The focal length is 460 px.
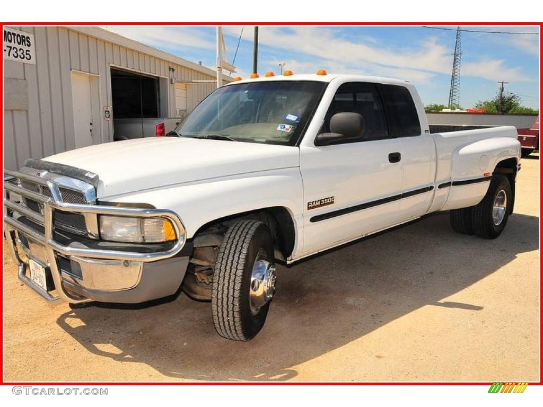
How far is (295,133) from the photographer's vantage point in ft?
12.5

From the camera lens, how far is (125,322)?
3859 millimetres

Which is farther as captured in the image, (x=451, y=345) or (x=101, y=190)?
(x=451, y=345)

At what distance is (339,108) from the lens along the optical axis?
4156 millimetres

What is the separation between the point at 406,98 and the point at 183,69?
35.6 feet

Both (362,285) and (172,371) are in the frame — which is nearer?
(172,371)

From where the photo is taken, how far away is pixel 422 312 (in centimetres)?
399

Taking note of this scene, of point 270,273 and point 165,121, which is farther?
point 165,121

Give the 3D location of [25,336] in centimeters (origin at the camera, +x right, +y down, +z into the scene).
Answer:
(-188, 102, 356)

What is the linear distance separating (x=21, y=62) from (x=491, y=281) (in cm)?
756

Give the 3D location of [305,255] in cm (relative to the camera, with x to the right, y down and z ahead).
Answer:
(29, 44, 388)

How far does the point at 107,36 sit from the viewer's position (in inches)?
383

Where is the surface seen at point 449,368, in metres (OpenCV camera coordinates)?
(1.21, 1.12, 3.15)

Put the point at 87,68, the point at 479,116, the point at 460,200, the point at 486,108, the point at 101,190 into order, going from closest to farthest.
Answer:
the point at 101,190, the point at 460,200, the point at 87,68, the point at 479,116, the point at 486,108

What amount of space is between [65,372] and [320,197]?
224 centimetres

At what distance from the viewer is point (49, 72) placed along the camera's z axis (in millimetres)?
8219

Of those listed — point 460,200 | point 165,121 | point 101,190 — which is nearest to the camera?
point 101,190

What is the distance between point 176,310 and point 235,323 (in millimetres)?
1069

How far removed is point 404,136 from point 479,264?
1.72 metres

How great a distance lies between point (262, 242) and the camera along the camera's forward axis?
11.1 ft

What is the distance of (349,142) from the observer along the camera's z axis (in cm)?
413

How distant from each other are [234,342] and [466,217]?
3975 millimetres

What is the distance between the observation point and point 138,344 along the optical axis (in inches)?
138
